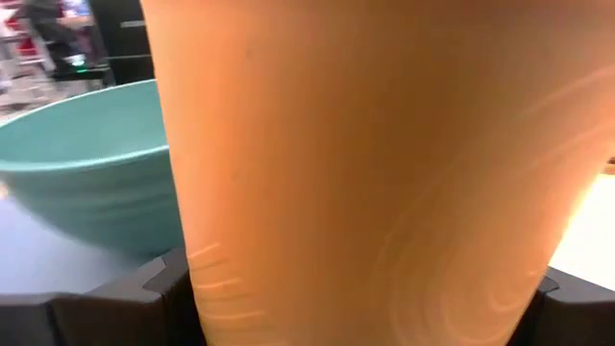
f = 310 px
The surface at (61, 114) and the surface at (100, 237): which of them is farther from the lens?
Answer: The surface at (61, 114).
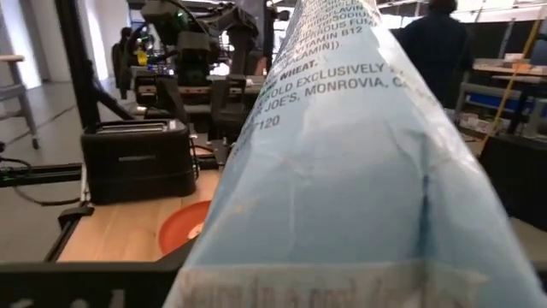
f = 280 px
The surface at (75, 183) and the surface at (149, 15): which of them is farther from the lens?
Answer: The surface at (75, 183).
